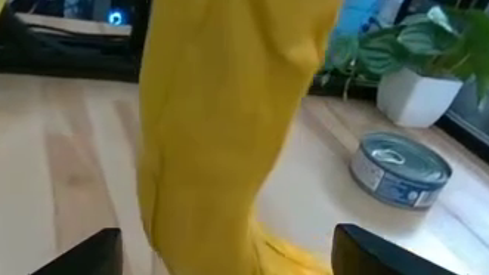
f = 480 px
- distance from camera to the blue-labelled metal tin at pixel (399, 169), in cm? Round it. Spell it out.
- Forty-three centimetres
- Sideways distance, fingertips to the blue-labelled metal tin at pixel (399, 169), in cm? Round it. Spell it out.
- Right by seventeen centimetres
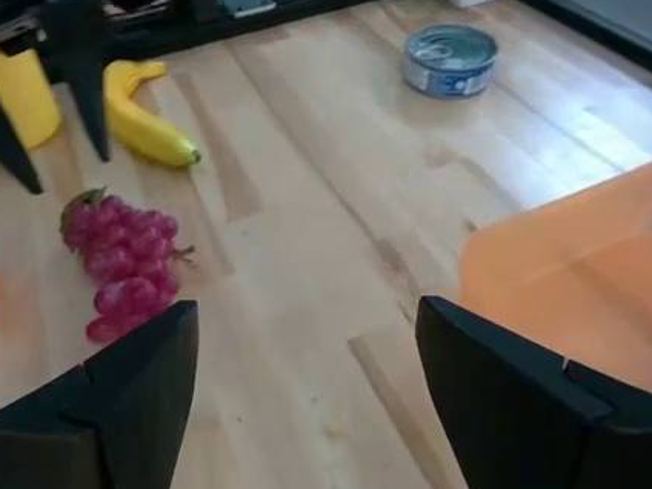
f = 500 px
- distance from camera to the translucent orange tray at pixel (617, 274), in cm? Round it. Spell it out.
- Thirty-three centimetres
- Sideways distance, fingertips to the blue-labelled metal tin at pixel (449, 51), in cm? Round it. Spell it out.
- Right by sixteen centimetres
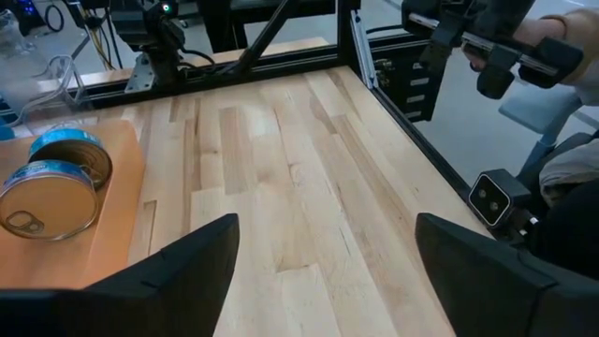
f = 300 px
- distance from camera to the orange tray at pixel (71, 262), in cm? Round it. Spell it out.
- Thirty-three centimetres
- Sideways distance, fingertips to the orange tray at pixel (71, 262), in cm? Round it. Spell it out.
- Left by twenty-six centimetres
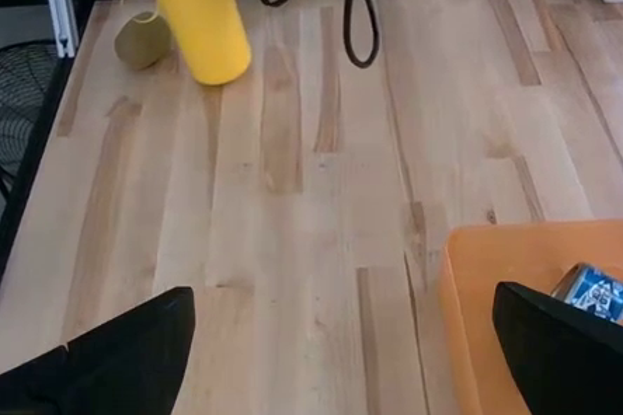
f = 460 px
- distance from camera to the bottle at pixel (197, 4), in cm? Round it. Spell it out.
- Forty-three centimetres
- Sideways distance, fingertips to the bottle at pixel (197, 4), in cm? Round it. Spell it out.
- Left by twelve centimetres
